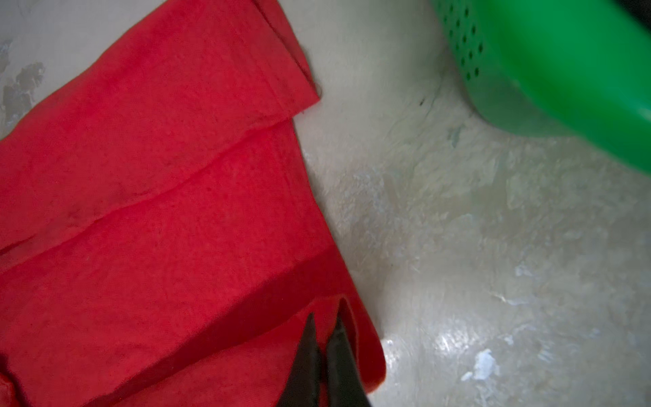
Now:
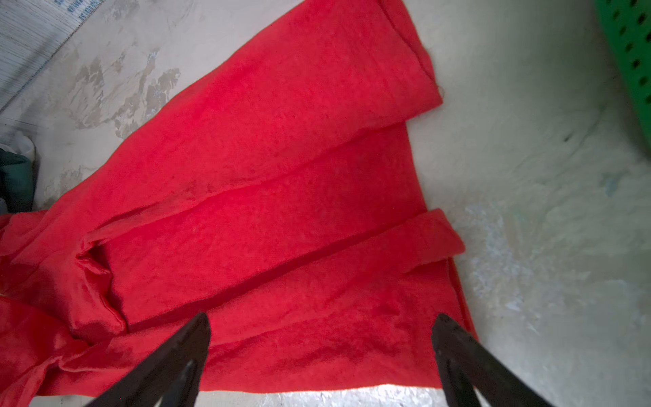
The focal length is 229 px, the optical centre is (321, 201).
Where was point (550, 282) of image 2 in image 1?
[423, 226]
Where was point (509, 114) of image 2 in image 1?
[378, 86]
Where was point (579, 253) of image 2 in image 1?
[440, 198]
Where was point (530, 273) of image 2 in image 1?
[409, 222]
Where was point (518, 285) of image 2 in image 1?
[401, 234]
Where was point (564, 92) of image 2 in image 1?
[415, 63]
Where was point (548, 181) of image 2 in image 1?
[412, 141]
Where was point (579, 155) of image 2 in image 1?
[431, 115]
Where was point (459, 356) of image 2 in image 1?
on the gripper
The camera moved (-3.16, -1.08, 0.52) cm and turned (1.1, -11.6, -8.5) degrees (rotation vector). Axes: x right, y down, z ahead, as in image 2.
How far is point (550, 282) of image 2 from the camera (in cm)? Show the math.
Same point in image 1: (423, 226)
Lens distortion: small
Corrected for the turn = (423, 226) rotated by (-1.1, 11.6, 8.5) degrees = (479, 254)
Shift in x = 479 - 550 = -71 px
Pixels from centre = 479 - 321 = 158 px
Depth = (focal length · move right - pixels from centre · move ahead) / shift = (229 · (-3.16) - 158 · 0.52) / (-71) = (-723.64 - 82.16) / (-71) = -805.8 / (-71) = 11.3 cm
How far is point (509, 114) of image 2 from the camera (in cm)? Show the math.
Same point in image 1: (378, 86)
Lens distortion: small
Corrected for the turn = (378, 86) rotated by (-1.1, 11.6, 8.5) degrees = (448, 96)
Shift in x = 448 - 509 = -61 px
Pixels from centre = 448 - 321 = 127 px
Depth = (focal length · move right - pixels from centre · move ahead) / shift = (229 · (-3.16) - 127 · 0.52) / (-61) = (-723.64 - 66.04) / (-61) = -789.68 / (-61) = 12.9 cm
